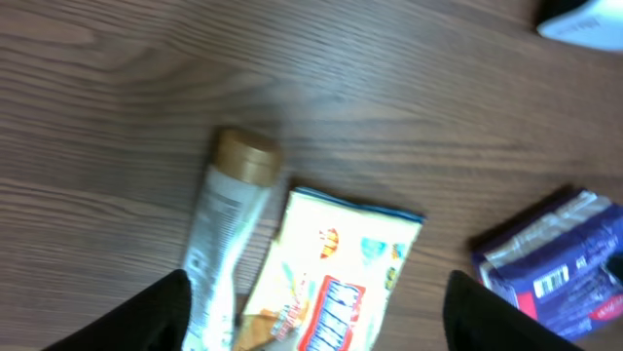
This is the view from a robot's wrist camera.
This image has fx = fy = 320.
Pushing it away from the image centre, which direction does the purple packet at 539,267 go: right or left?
Right.
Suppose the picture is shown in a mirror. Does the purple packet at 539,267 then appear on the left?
Yes.
